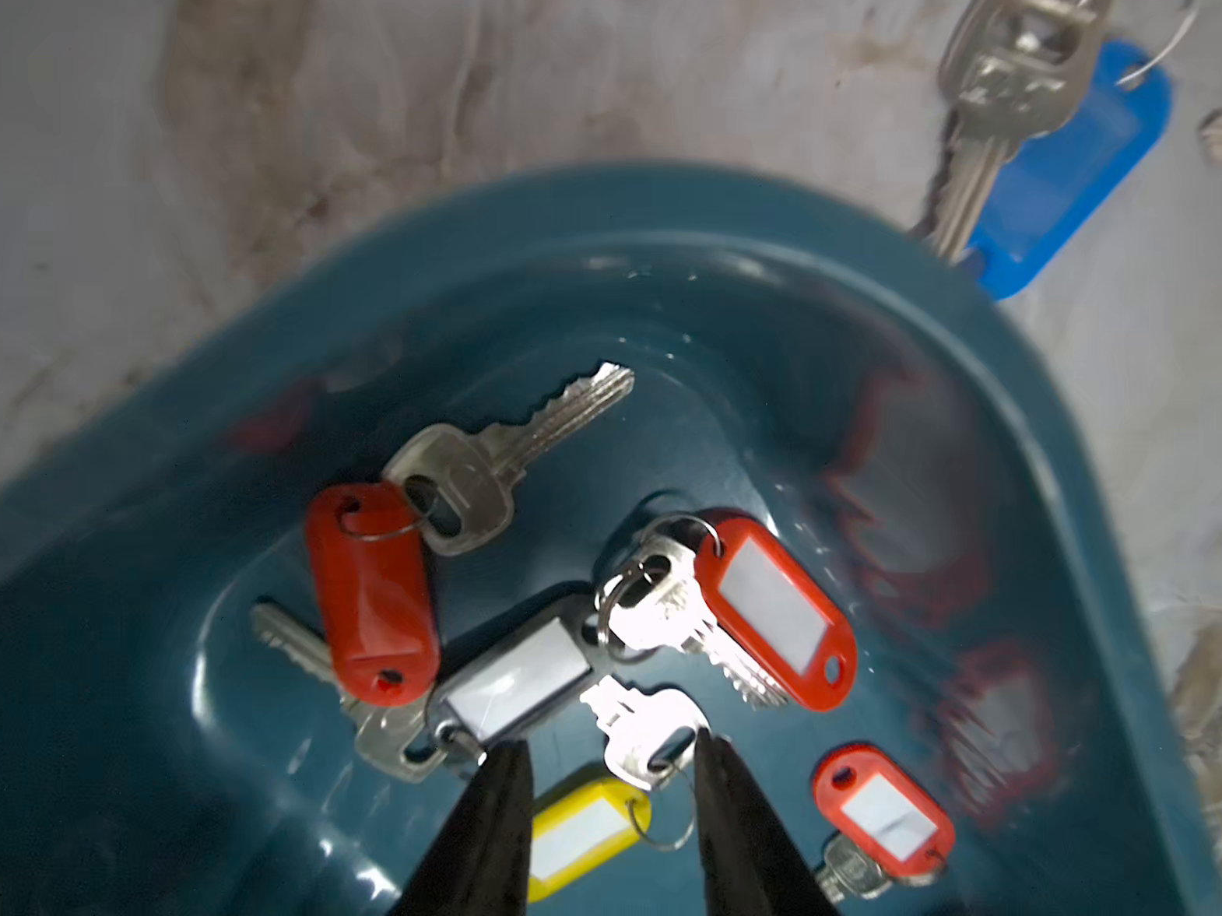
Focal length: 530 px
the silver key at (472,466) depth (meters): 0.10
the white insert at (758,590) z-depth (meters): 0.12
depth reading for the blue tag at (1069,168) (meters): 0.10
